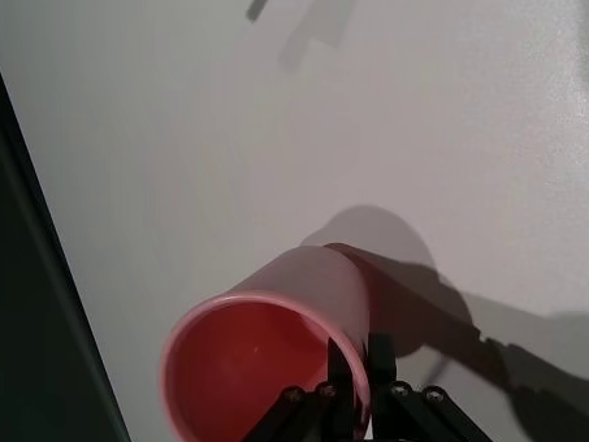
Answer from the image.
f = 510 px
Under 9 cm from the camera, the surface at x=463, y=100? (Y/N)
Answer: N.
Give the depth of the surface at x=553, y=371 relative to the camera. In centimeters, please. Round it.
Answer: Around 18 cm.
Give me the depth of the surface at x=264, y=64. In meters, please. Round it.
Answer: Around 0.26 m.
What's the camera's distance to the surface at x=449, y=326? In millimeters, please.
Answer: Around 208 mm.
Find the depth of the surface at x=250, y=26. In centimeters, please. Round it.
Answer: Around 26 cm.
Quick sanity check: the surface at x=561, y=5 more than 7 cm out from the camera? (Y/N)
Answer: Y.
